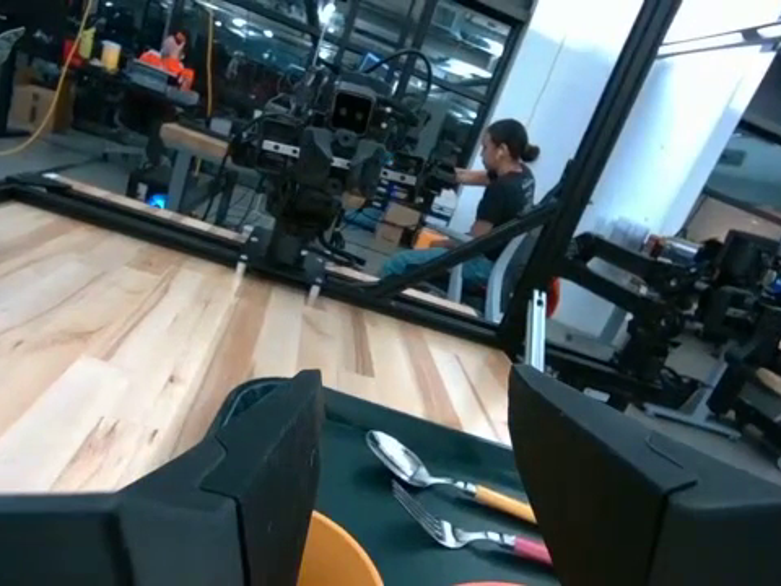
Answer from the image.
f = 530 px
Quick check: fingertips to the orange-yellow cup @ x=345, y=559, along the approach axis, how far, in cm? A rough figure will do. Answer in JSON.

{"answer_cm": 5}

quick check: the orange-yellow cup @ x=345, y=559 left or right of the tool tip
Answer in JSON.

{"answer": "left"}

